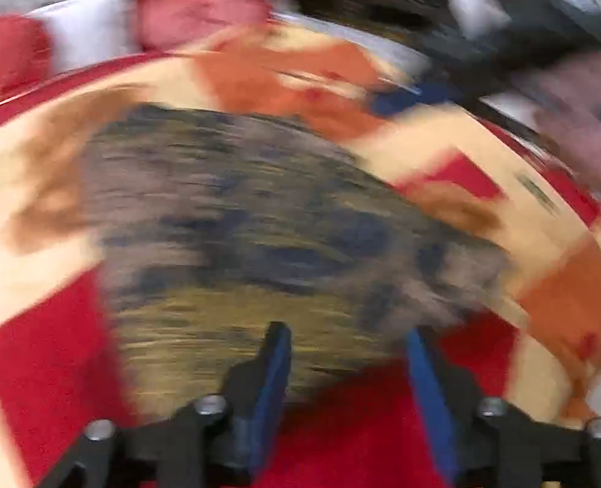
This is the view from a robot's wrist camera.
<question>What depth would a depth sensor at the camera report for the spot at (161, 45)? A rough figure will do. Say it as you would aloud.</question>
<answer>seventy-nine centimetres</answer>
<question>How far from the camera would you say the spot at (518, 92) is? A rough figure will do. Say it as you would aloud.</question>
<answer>twenty centimetres</answer>
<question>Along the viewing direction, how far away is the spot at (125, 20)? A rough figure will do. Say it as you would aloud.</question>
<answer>seventy-three centimetres</answer>
